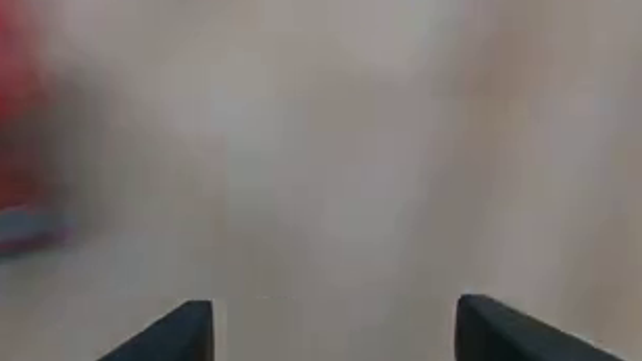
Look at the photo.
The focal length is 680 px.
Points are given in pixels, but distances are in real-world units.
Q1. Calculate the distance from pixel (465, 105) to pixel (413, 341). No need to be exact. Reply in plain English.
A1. 8 cm or so.

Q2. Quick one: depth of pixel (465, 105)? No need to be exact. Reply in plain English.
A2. 22 cm.

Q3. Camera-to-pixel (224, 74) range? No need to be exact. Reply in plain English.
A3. 21 cm.

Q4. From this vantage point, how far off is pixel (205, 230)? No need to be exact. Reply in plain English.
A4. 19 cm.

